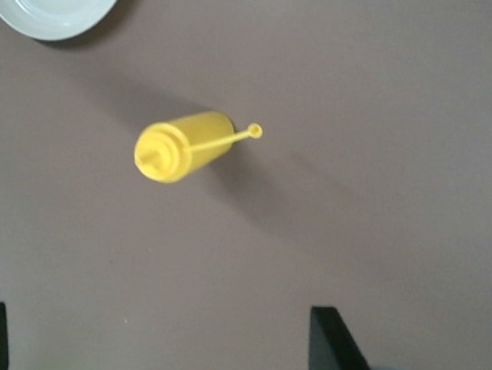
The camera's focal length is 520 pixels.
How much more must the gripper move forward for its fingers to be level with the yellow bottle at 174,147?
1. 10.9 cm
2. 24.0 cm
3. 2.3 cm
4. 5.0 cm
2

